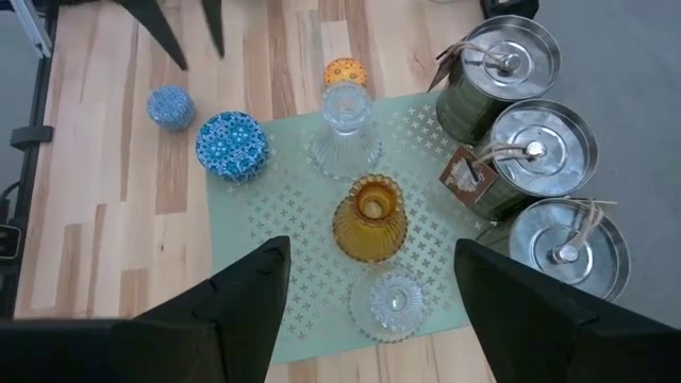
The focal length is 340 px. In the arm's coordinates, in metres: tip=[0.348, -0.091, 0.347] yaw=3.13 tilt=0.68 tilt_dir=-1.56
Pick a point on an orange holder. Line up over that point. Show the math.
Orange holder: at (346, 72)
Going straight down, the gripper lands at: (357, 286)
Offset right in the image ≈ -0.010 m
Offset up in the image ≈ 0.304 m
Image right, in the arm's axes = (cos(yaw), sin(yaw)) = (cos(3.13), sin(3.13)) = (-1.000, 0.012)
Image up, in the arm's axes = (-sin(yaw), cos(yaw)) = (-0.012, -1.000)
Move = offset right × image right + offset up × image up = -0.010 × (-1.000, 0.012) + 0.304 × (-0.012, -1.000) = (0.006, -0.304) m
New position = tip + move = (0.348, -0.091) + (0.006, -0.304) = (0.354, -0.395) m
Distance to move = √(0.006² + (-0.304)²) = 0.304 m
Already lined up (within 0.02 m)? 0.304 ≥ 0.02, so no
